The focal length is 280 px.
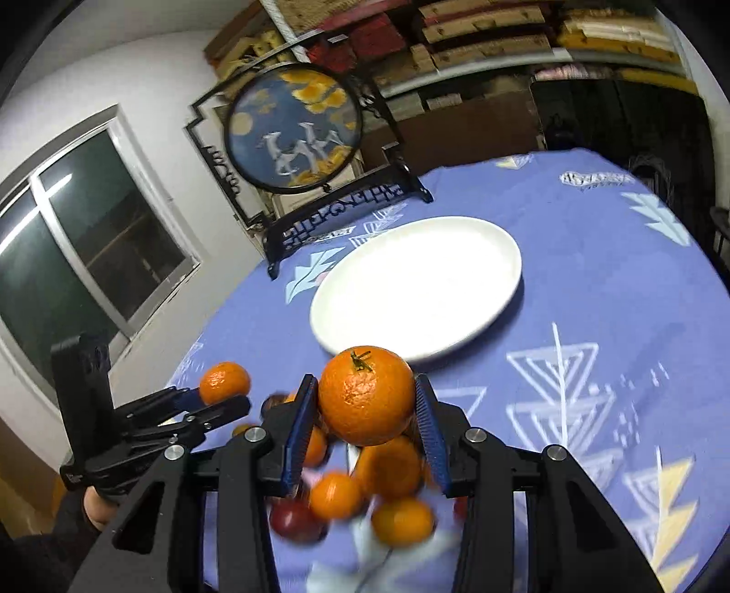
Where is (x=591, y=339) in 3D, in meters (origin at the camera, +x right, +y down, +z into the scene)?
(0.198, 0.026, 0.188)

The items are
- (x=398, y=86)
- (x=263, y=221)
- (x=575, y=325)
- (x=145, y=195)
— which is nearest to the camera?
(x=575, y=325)

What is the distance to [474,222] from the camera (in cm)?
34.9

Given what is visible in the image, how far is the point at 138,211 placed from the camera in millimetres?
1035

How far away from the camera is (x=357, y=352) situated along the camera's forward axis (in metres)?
0.114

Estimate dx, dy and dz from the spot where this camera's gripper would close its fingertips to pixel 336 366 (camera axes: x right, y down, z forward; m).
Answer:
(-0.014, -0.014, -0.015)

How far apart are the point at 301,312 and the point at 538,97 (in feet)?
3.769

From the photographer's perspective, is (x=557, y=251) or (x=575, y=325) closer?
(x=575, y=325)

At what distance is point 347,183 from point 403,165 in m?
0.129

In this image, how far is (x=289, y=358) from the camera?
14.11 inches

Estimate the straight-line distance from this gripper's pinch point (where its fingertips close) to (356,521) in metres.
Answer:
0.130

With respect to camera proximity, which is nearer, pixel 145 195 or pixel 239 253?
pixel 145 195

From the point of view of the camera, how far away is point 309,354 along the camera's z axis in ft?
1.138

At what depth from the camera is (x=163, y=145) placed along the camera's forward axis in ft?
3.335

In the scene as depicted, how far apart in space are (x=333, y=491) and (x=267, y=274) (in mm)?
555

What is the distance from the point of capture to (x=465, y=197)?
19.48 inches

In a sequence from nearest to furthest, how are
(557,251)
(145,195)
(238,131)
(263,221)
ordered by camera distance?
(557,251) < (238,131) < (263,221) < (145,195)

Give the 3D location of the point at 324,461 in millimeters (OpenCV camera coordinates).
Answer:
(-38, 135, 224)

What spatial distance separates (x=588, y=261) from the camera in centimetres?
24.6

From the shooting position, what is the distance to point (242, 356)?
0.413 meters

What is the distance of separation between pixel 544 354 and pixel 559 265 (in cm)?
12.8

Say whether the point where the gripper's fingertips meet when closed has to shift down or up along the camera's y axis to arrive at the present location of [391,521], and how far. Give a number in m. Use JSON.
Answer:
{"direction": "down", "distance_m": 0.095}

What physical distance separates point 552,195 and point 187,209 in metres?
1.564

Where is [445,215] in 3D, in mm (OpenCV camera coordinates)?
(142, -172, 474)

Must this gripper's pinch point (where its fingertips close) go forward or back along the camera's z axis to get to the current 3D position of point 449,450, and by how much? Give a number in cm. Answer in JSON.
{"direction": "back", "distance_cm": 5.5}

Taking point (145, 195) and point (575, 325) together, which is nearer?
point (575, 325)

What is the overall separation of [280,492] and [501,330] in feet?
0.789
